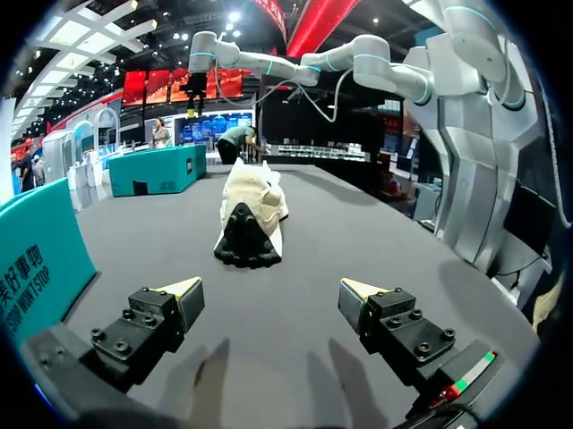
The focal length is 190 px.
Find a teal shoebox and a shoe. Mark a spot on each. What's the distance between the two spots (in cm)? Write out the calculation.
Teal shoebox: pixel (152, 172), depth ≈ 48.5 cm
Shoe: pixel (253, 209), depth ≈ 21.2 cm
Difference in the image plane ≈ 39.1 cm
Depth difference = 48.5 - 21.2 = 27.3 cm
Distance = √(difference in the image plane² + depth difference²) = √(39.1² + 27.3²) = 47.7 cm
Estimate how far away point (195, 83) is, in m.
0.552
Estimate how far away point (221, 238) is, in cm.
24.1
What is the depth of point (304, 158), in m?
2.551
